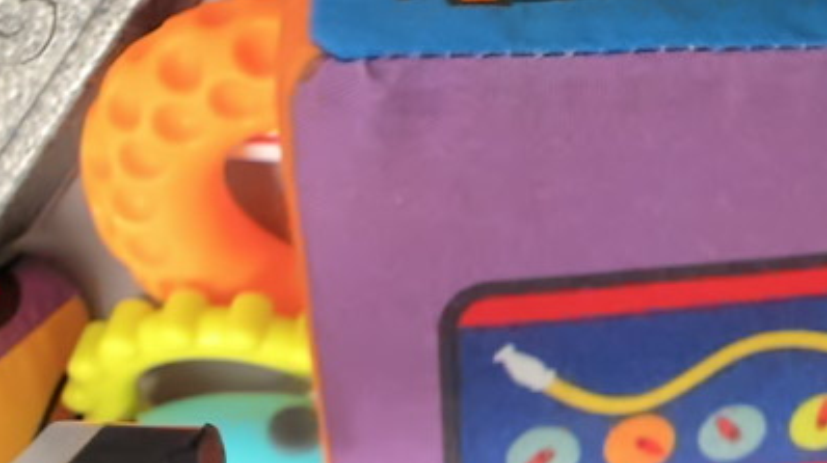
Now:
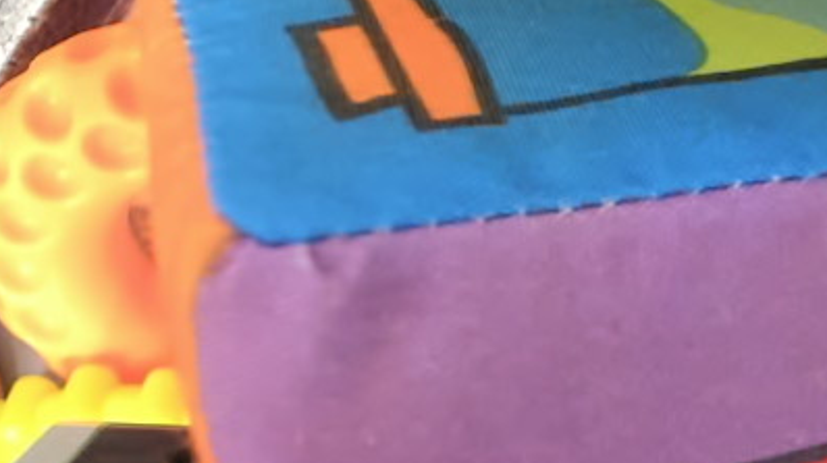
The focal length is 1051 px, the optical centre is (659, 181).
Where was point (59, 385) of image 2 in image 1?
[156, 306]
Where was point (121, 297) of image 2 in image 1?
[213, 230]
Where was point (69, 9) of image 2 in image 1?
out of view
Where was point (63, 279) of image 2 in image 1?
[168, 212]
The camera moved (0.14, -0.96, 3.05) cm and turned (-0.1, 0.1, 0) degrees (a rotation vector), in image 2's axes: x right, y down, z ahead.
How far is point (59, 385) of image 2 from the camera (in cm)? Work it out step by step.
In image 1: (156, 306)
Lens distortion: small
Corrected for the turn = (156, 306) rotated by (0.1, -0.1, 0) degrees = (154, 304)
Disparity in x = 154 - 59 = 95 px
Pixels from centre = 154 - 659 = -505 px
Depth = (focal length * move right - pixels from centre * move ahead) / disparity = (1051 * 0.14 - (-505) * 3.05) / 95 = (147.14 - (-1540.25)) / 95 = 1687.39 / 95 = 17.8 cm
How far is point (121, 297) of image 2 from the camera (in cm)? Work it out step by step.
In image 1: (213, 230)
Lens distortion: small
Corrected for the turn = (213, 230) rotated by (0.1, -0.1, 0) degrees = (211, 228)
Disparity in x = 211 - 121 = 90 px
Pixels from centre = 211 - 659 = -448 px
Depth = (focal length * move right - pixels from centre * move ahead) / disparity = (1051 * 0.14 - (-448) * 3.05) / 90 = (147.14 - (-1366.4)) / 90 = 1513.54 / 90 = 16.8 cm
